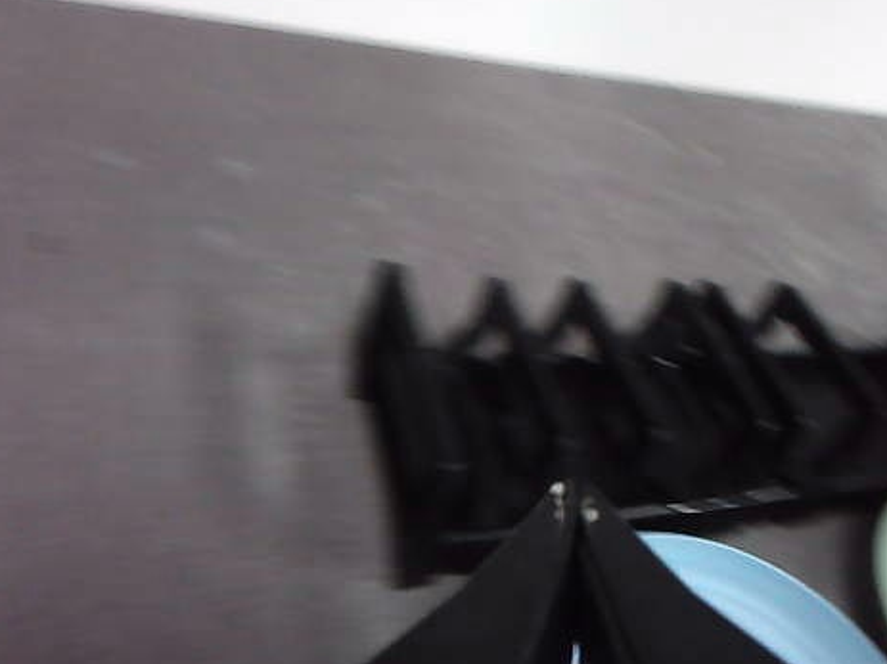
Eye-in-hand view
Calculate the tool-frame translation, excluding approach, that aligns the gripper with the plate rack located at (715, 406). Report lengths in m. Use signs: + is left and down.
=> [-0.069, 0.107]
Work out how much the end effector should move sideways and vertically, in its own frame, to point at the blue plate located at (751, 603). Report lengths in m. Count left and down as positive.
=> [-0.081, 0.178]
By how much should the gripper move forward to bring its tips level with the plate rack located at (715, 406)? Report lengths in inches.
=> 10.6
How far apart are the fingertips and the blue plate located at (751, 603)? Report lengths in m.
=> 0.289
